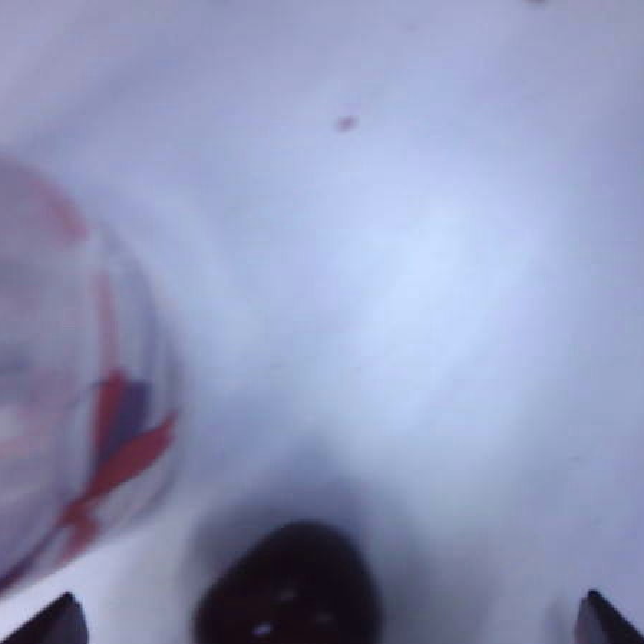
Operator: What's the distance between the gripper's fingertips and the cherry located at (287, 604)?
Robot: About 0.9cm from the cherry located at (287, 604).
